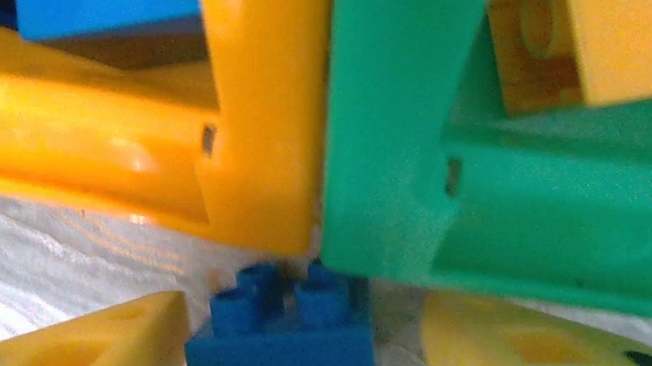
Question: How far across, left or right, is the small blue brick from the jaws? Roughly is fine.
Answer: Left 4 millimetres

Question: How far back from the lens is the small blue brick? Roughly is fine.
Answer: 69 millimetres

